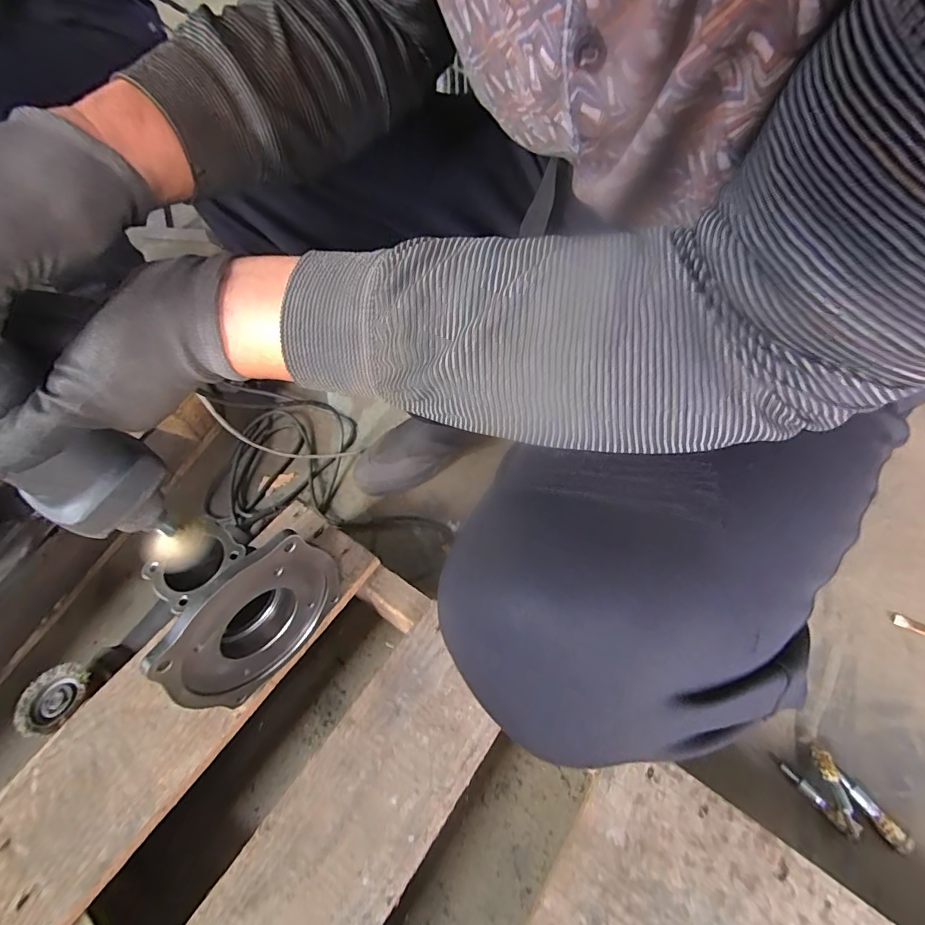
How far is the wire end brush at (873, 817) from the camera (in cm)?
43.3
